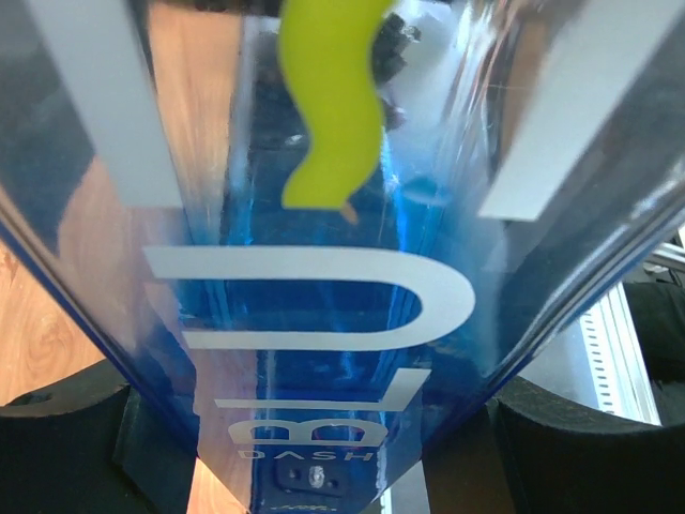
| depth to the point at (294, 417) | 8.8cm |
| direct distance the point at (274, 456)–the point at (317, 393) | 3.5cm |
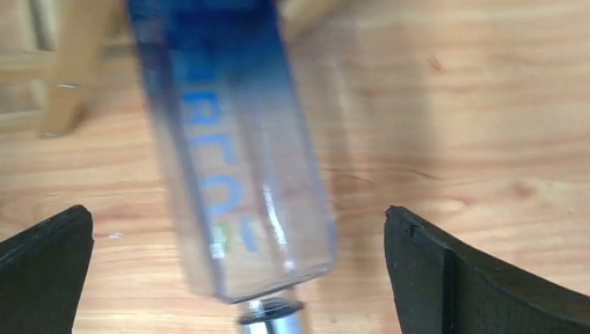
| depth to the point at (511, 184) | 28.0cm |
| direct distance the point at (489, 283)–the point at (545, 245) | 21.1cm |
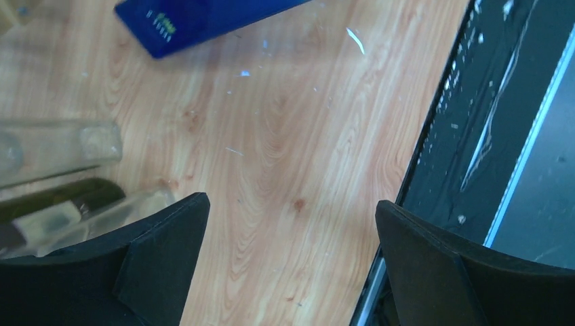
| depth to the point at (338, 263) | 38.3cm |
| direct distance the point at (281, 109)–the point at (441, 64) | 19.8cm |
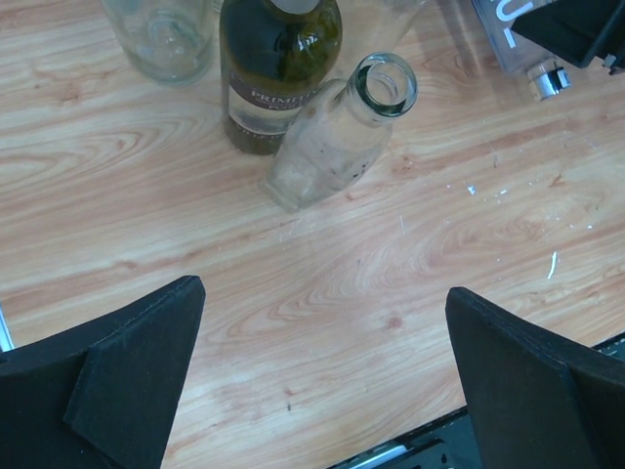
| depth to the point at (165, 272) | 40.6cm |
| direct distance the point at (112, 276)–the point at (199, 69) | 21.1cm |
